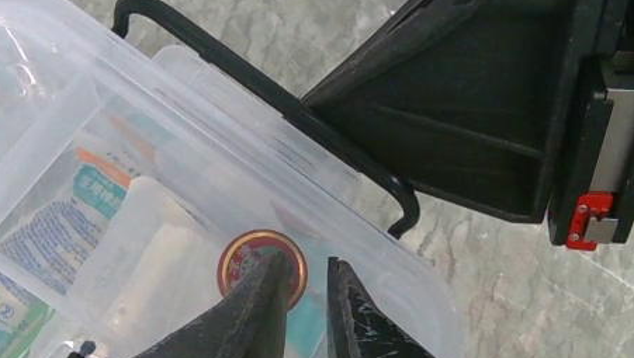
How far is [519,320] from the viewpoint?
305 millimetres

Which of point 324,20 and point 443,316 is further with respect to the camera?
point 324,20

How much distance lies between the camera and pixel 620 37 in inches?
4.94

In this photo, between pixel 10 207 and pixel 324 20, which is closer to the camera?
pixel 10 207

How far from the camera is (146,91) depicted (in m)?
0.159

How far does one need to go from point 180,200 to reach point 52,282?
36 millimetres

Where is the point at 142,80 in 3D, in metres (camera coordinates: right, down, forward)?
(-0.045, -0.026, 0.160)

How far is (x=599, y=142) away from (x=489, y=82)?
31mm

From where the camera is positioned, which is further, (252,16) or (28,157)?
(252,16)

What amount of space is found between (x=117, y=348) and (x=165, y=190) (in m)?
0.040

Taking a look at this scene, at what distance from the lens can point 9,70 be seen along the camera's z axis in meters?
0.153

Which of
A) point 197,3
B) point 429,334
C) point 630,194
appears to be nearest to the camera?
point 630,194

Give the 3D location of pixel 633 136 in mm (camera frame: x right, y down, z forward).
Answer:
(69, -9, 130)

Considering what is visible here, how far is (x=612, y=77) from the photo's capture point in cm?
12.4

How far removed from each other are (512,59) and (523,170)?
3.3cm

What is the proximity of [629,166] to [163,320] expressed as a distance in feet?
0.377

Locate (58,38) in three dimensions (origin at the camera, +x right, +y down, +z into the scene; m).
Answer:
(-0.066, -0.036, 0.157)

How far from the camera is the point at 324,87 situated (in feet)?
0.566

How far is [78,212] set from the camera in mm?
147

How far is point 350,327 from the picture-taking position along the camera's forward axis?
0.316ft

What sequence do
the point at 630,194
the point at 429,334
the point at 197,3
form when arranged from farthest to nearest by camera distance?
the point at 197,3, the point at 429,334, the point at 630,194

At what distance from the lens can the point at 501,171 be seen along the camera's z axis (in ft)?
0.542

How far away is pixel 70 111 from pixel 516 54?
11.0cm
